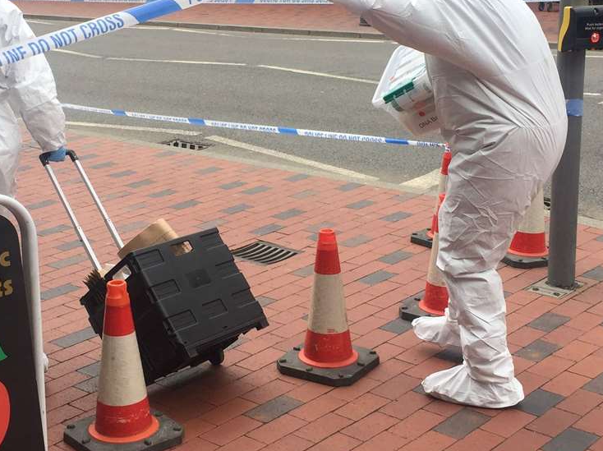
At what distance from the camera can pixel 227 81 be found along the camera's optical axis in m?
12.4

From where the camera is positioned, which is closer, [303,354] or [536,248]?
[303,354]

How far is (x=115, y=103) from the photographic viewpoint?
11.3m

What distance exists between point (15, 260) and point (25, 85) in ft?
4.80

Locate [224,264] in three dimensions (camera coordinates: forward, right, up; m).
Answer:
(4.16, -0.32, -0.16)

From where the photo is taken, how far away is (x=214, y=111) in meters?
10.5

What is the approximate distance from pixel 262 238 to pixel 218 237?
202 cm

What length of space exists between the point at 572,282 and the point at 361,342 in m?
1.32

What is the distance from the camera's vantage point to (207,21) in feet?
66.6

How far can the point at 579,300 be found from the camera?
5.24m

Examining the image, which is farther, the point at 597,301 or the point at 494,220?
the point at 597,301

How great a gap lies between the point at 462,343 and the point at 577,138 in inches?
64.6

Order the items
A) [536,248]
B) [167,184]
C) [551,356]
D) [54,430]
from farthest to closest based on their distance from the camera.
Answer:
[167,184] > [536,248] > [551,356] > [54,430]

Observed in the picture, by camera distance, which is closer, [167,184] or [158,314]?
[158,314]

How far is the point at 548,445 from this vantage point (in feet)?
12.6

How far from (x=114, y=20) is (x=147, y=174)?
4.47 metres

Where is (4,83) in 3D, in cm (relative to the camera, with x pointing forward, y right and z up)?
(420, -127, 61)

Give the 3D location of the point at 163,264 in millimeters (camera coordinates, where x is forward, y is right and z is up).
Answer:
(3995, -553, -153)

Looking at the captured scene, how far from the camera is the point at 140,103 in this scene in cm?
1113

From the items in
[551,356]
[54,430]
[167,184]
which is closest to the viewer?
[54,430]

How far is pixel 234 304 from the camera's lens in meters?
4.10

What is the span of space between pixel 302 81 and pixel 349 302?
24.4ft

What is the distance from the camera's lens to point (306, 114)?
10.2m
